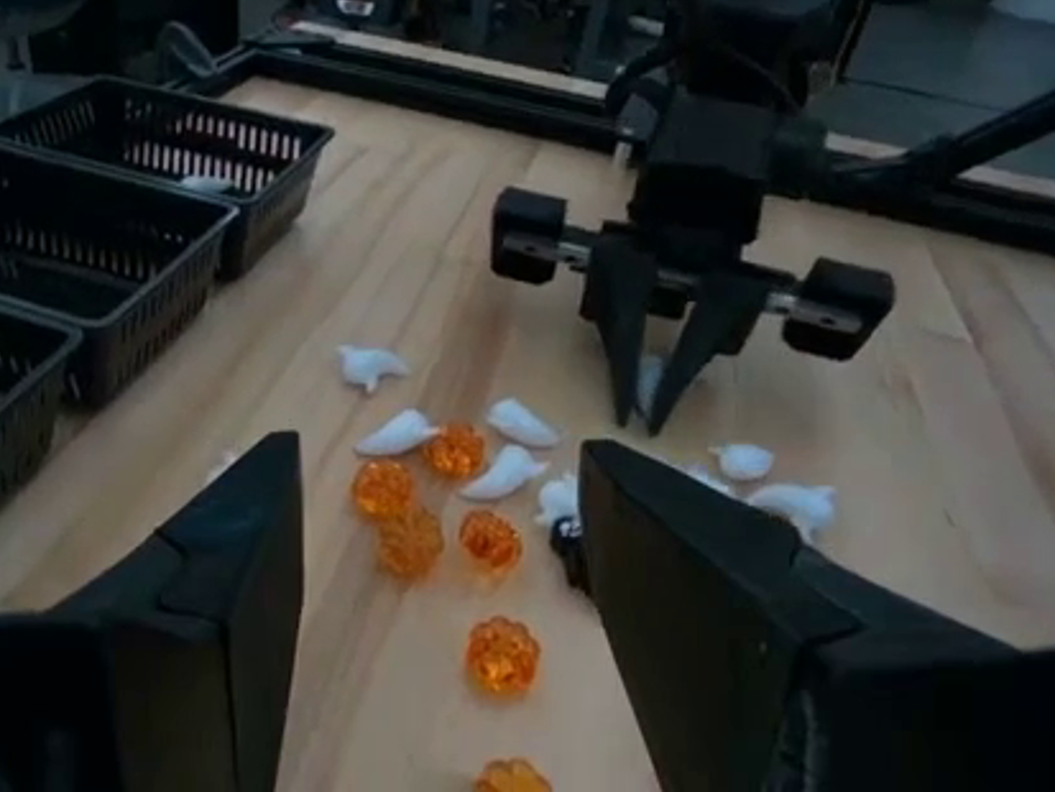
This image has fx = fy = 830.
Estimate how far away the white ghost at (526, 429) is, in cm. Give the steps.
True size ≈ 3.0 cm
Endpoints: (493, 404), (548, 446)
Apparent size = √((548 − 493)² + (446 − 404)²) = 69 px
Distance = focal length × true size / apparent size = 830 × 3.0 / 69 = 36.1 cm
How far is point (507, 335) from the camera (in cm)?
40.6
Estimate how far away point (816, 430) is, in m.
0.372
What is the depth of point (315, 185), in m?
0.519
